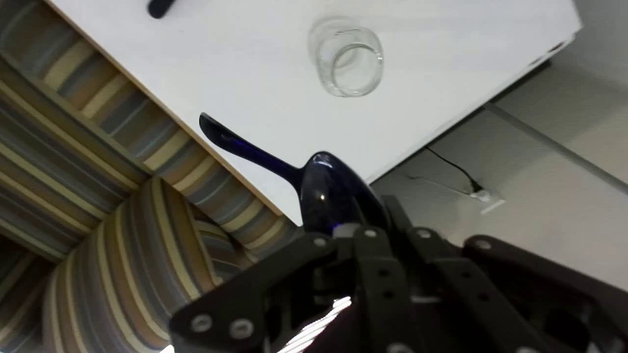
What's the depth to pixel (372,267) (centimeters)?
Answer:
9.9 centimeters
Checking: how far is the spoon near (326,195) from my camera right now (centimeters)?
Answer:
17.7 centimeters
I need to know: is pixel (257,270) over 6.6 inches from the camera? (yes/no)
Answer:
No
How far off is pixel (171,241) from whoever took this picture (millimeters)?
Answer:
742 millimeters
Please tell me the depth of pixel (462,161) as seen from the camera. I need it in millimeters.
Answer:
1123 millimeters
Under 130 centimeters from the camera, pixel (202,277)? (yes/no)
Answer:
Yes
